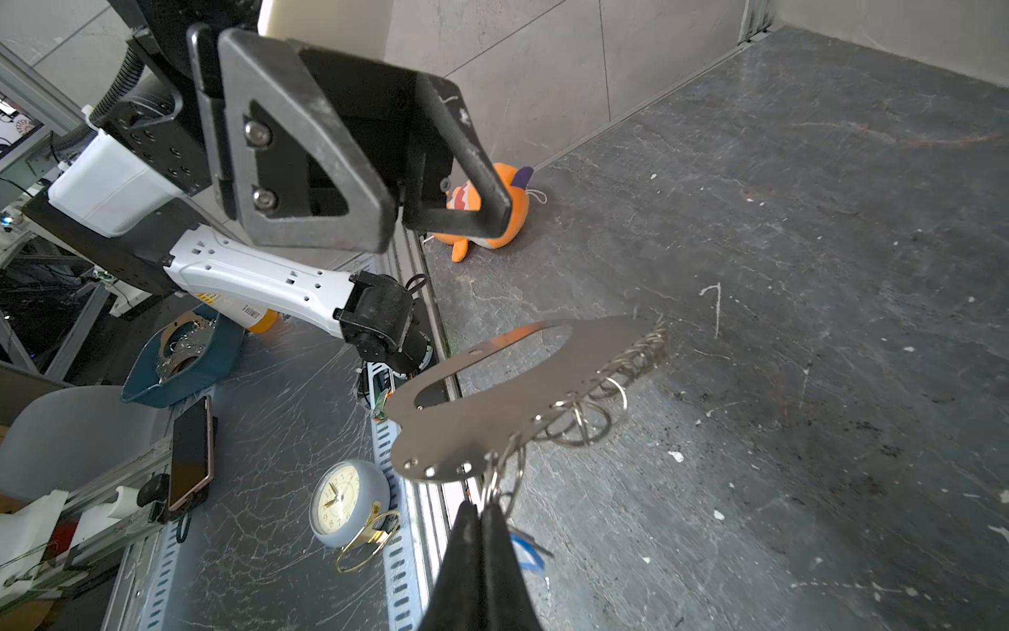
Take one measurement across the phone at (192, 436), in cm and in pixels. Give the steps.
Actual size ≈ 16.2 cm
Endpoints: (190, 498), (194, 403)
Apparent size = √((194 − 190)² + (498 − 403)²) = 95 px
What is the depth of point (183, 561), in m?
0.497
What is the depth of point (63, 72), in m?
0.453
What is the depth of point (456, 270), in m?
0.592
